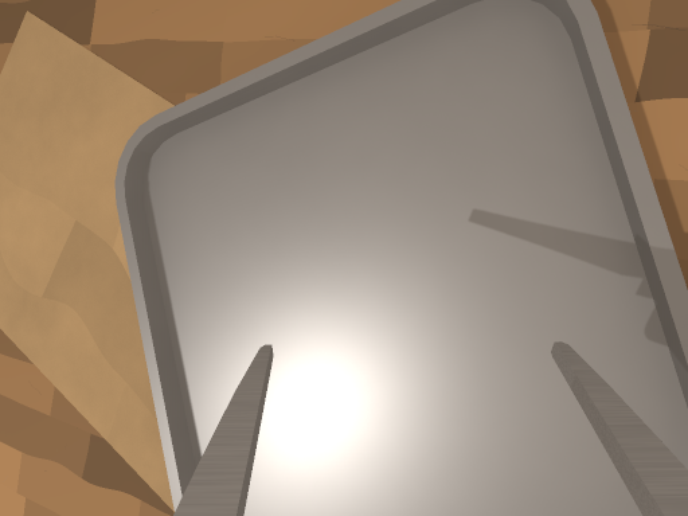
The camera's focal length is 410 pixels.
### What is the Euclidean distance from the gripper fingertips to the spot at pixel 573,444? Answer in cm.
12 cm.

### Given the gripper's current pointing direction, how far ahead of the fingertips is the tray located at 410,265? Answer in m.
Estimated 0.09 m.

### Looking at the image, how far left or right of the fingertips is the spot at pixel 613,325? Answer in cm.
10 cm to the right to line up with the spot at pixel 613,325.

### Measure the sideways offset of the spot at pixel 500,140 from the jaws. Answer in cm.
Around 6 cm to the right.

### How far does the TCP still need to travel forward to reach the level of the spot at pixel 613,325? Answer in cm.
5 cm ahead.

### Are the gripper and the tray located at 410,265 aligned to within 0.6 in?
No.

